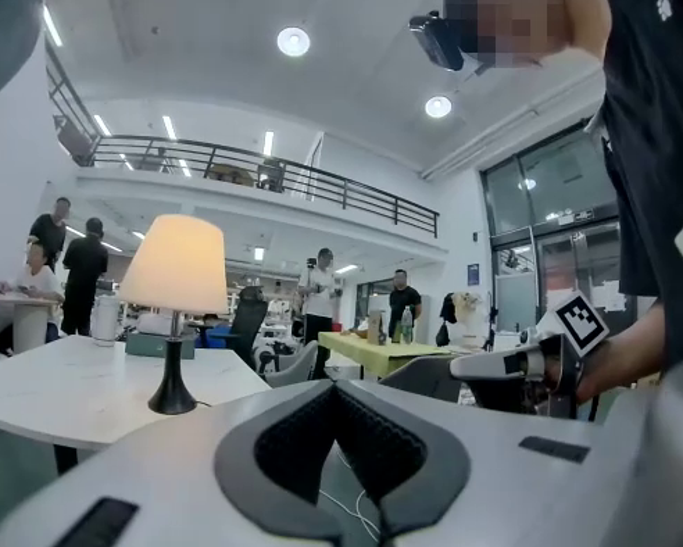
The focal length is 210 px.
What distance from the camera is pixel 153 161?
2651mm

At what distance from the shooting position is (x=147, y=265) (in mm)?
258

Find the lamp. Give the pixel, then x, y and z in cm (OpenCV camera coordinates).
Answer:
[174,265], at (-26.2, -1.4, 27.5)

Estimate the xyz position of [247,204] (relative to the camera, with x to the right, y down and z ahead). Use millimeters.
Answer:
(-1441, -1076, 3005)

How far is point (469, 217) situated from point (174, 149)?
5.92 m

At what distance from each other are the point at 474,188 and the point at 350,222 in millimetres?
2984

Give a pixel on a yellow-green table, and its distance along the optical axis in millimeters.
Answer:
[368, 350], 1330 millimeters

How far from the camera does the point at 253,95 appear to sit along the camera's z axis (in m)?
3.21

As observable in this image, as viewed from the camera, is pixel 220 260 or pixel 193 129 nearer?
pixel 220 260

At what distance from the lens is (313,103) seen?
11.763 feet

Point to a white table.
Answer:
[39,397]

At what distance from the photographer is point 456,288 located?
4259 mm

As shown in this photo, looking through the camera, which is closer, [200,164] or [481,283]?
[200,164]

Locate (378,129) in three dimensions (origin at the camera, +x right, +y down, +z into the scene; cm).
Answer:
(85.8, -326.7, 424.9)

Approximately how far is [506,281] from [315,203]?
12.577ft

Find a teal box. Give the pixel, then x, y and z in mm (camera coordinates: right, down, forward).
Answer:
(158, 344), at (-603, 236, 537)

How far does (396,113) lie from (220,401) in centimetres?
532.1

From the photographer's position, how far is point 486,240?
3.85 metres

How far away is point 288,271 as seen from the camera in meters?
3.36

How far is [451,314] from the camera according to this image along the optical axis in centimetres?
403.9

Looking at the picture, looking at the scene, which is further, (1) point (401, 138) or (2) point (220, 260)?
(1) point (401, 138)
